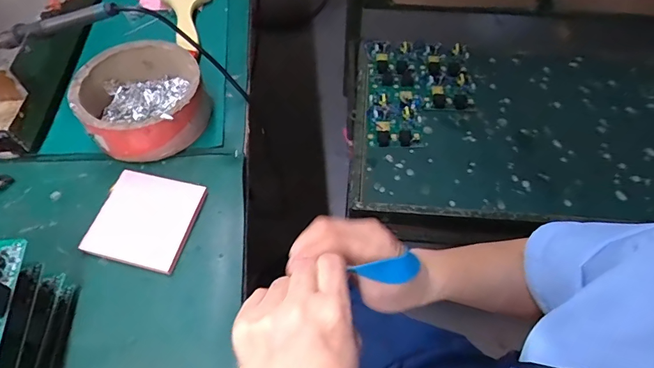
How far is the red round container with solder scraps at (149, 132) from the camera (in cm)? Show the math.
Edge pixels: (67, 101), (211, 101)
Physical size ≈ 14.8 cm
Size in pixels = 211 − 67 = 144 px
Focal length ≈ 420 px
Depth = focal length × physical size ÷ size in pixels = 420 × 14.8 ÷ 144 = 43.2 cm
